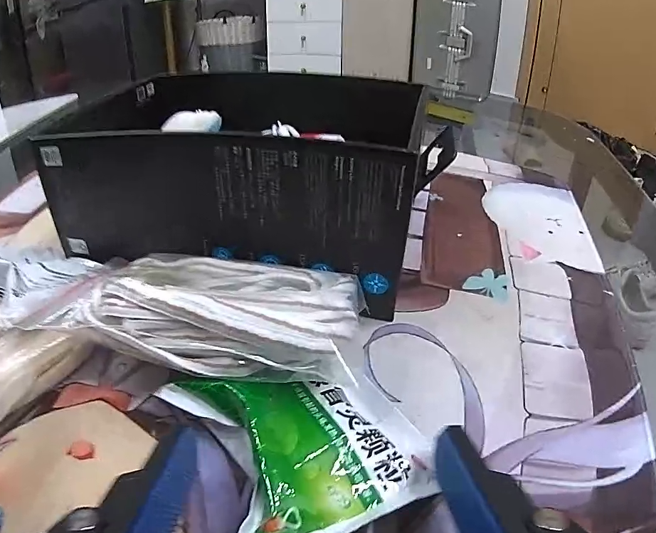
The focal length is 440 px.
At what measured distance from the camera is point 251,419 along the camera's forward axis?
0.122 metres

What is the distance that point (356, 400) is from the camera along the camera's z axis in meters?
0.134

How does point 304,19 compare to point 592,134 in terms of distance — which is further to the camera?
point 304,19

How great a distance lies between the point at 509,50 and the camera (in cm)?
196.8

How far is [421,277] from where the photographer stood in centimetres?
20.6

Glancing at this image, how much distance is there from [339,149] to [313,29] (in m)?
1.903

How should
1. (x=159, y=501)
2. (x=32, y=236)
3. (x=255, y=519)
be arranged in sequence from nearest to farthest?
1. (x=159, y=501)
2. (x=255, y=519)
3. (x=32, y=236)

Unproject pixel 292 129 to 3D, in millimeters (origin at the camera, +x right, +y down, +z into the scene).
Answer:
(-20, -79, 241)

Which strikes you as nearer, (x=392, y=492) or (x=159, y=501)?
(x=159, y=501)

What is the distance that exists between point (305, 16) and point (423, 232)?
1.844 meters

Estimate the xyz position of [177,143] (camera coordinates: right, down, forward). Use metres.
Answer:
(-0.056, -0.048, 0.155)

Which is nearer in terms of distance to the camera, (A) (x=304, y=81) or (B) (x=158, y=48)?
(A) (x=304, y=81)

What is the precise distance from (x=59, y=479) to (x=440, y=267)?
0.626 feet

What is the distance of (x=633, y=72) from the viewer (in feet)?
5.843

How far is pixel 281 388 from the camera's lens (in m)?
0.131

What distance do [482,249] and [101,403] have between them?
0.654 ft

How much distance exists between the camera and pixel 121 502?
7.0cm

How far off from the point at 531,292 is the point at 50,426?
22.1 centimetres

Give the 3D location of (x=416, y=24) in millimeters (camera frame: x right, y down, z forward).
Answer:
(370, -1029, 1614)

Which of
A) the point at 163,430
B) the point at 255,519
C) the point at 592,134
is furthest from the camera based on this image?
the point at 592,134

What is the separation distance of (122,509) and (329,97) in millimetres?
232

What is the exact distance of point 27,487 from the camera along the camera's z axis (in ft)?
0.354

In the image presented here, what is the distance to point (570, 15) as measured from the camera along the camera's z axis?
173.7 cm
